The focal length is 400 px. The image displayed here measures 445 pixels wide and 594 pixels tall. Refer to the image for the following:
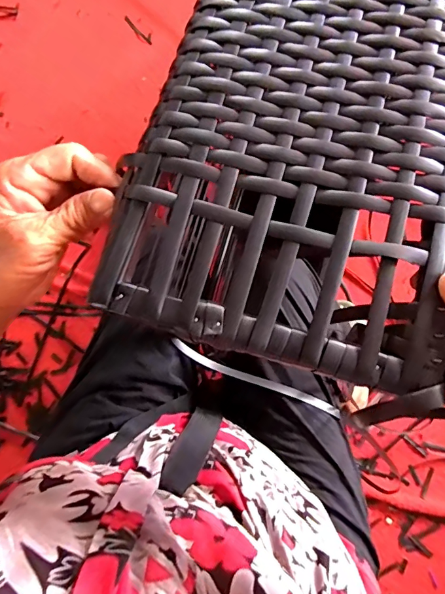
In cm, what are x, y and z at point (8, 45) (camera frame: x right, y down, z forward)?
(-58.9, -70.4, 107.2)

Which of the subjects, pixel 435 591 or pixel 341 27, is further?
pixel 435 591

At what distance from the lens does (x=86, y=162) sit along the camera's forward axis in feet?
0.765

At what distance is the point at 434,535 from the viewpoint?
2.634 ft

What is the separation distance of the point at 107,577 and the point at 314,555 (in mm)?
210

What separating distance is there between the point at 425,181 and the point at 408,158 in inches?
0.62

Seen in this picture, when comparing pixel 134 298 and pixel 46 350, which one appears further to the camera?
pixel 46 350

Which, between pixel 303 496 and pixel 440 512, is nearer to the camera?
pixel 303 496

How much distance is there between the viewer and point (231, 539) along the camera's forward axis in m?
0.306

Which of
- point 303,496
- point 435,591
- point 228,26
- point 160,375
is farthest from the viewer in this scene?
point 435,591

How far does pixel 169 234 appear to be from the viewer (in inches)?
8.43

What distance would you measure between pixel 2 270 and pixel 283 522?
305 mm

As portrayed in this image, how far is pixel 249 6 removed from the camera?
230 millimetres

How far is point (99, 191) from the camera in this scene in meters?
0.233

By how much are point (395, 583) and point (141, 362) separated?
0.683 meters

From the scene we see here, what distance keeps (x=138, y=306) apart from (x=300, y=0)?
0.215 meters

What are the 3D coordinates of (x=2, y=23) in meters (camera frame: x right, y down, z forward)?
(-0.617, -0.779, 1.083)

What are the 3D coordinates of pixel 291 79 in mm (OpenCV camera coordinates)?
(42, -132, 222)

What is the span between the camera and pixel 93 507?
27.7 cm

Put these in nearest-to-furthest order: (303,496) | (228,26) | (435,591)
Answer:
(228,26) → (303,496) → (435,591)

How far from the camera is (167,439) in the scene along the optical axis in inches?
16.03

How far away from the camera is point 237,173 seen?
21.5 cm

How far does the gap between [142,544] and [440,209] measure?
0.252 m
